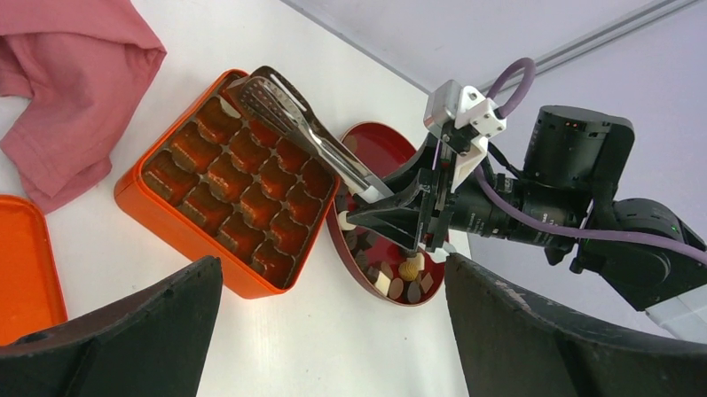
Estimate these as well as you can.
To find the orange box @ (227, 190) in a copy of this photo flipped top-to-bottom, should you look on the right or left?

left

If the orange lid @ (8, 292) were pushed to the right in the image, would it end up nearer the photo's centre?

yes

